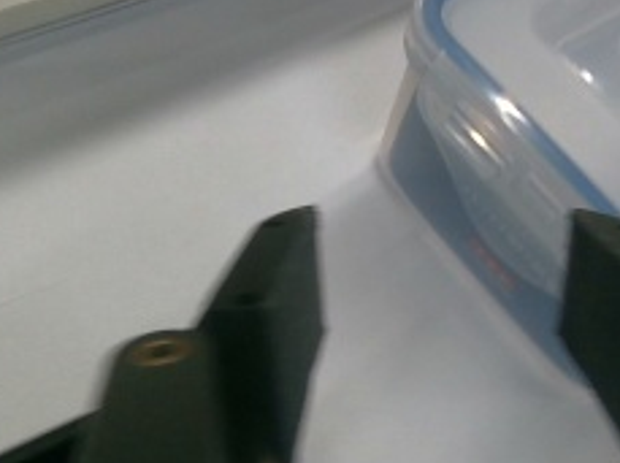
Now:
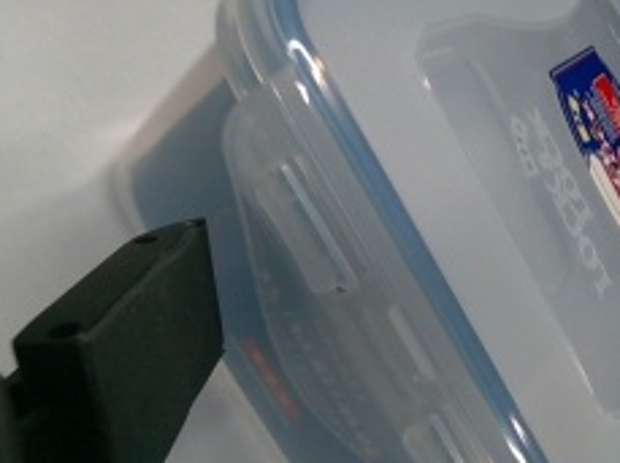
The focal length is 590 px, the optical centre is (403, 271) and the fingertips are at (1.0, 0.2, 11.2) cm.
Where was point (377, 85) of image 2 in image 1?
[507, 45]
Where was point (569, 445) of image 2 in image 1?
out of view
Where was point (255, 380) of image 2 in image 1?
[483, 269]
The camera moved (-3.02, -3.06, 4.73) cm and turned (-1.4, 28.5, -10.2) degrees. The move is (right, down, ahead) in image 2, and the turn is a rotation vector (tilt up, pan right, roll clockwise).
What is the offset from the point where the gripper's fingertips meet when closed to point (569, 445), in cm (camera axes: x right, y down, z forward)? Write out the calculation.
Match in image 1: out of view, so can't triangulate
Depth by eye ≈ 10.4 cm
Right of the camera = (x − centre x) × depth / focal length = (569 − 403) × 10.4 / 590 = 2.9 cm
Down from the camera = (y − centre y) × depth / focal length = (445 − 271) × 10.4 / 590 = 3.1 cm
From the fingertips = (right, down, depth) − fingertips = (2.9, 3.1, 10.4) − (1.0, 0.2, 11.2) = (1.9, 2.9, -0.8) cm
Between the fingers? no
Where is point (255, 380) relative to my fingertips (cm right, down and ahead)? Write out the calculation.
Match in image 1: (483, 269)
Lens distortion: small
Corrected for the turn = (483, 269) rotated by (1.4, -28.5, 10.2) degrees = (181, 241)
Parallax in y = 241 − 380 = -139 px
Pixels from centre = 241 − 271 = -30 px
Depth = (focal length × move down − pixels from centre × move ahead) / parallax = (590 × (-3.06) − (-30) × 4.73) / (-139) = (-1805.4 − (-141.9)) / (-139) = -1663.5 / (-139) = 12.0 cm
Right of the camera = (x − centre x) × depth / focal length = (255 − 403) × 12.0 / 590 = -3.0 cm
Down from the camera = (y − centre y) × depth / focal length = (380 − 271) × 12.0 / 590 = 2.2 cm
From the fingertips = (right, down, depth) − fingertips = (-3.0, 2.2, 12.0) − (1.0, 0.2, 11.2) = (-4.0, 2.0, 0.8) cm
Between the fingers? no
